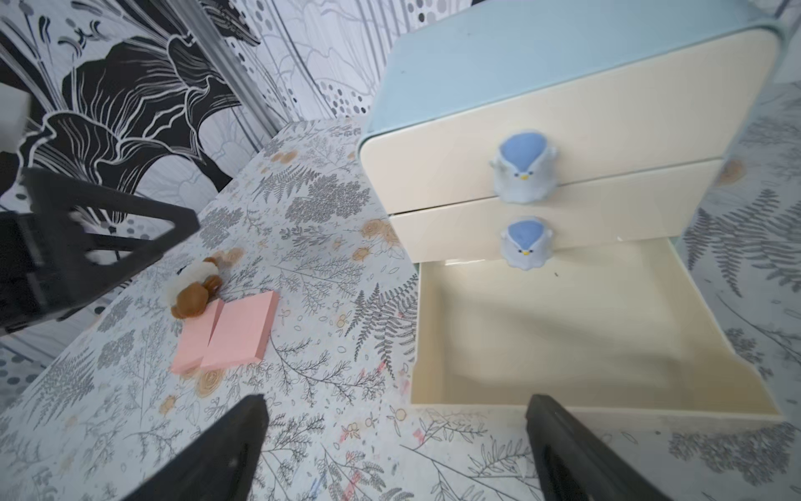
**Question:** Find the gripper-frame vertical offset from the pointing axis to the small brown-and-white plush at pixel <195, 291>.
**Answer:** Down: 12.4 centimetres.

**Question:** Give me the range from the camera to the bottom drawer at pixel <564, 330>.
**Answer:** 21.3 centimetres.

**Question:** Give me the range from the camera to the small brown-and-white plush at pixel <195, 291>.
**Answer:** 37.4 centimetres.

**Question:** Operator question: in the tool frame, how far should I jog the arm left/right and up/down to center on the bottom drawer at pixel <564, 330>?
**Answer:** Right: 12.6 centimetres, down: 5.8 centimetres.

